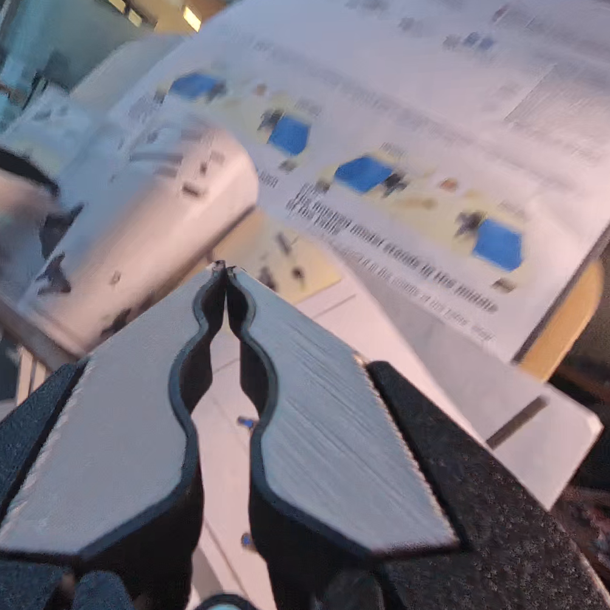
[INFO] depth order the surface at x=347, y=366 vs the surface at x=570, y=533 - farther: the surface at x=570, y=533
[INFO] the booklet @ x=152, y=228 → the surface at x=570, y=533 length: 159.1 cm
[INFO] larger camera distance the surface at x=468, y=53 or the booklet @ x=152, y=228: the surface at x=468, y=53
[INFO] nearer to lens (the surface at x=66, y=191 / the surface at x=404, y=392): the surface at x=404, y=392
